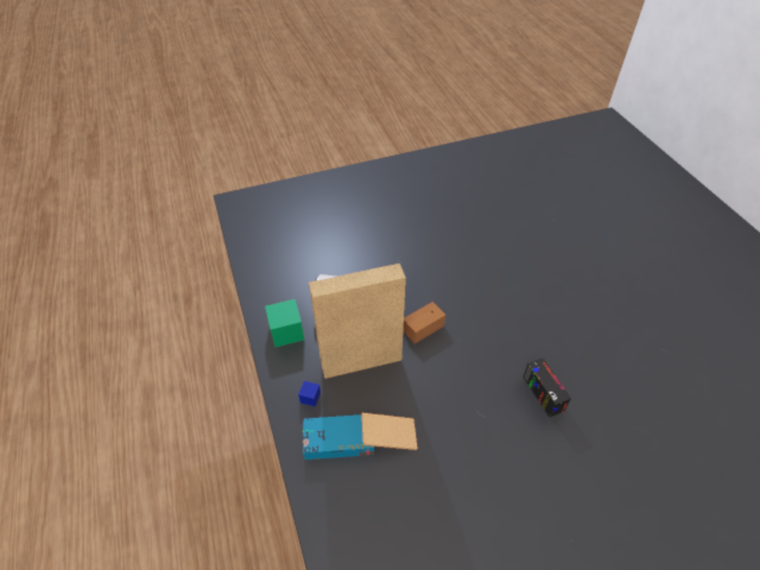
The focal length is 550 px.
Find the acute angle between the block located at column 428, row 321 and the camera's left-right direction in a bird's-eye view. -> 35 degrees.
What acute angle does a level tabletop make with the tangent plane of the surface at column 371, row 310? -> 90 degrees.
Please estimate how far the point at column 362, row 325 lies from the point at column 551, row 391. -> 12 inches.
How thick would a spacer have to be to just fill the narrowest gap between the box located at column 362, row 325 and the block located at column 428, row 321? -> 1 inch.
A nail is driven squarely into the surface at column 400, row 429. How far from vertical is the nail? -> 21 degrees.
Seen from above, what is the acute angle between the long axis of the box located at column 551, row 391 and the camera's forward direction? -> 21 degrees.
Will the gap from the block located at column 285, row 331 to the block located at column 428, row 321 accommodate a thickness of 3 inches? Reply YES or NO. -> YES.
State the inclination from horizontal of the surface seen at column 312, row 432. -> 0 degrees.
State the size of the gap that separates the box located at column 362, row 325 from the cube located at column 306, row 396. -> 1 inch.
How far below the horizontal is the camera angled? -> 49 degrees.
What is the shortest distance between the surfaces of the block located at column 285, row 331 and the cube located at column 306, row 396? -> 4 inches.
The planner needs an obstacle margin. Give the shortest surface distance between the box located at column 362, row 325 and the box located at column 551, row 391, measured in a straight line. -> 8 inches.
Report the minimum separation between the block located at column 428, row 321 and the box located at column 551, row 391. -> 6 inches.
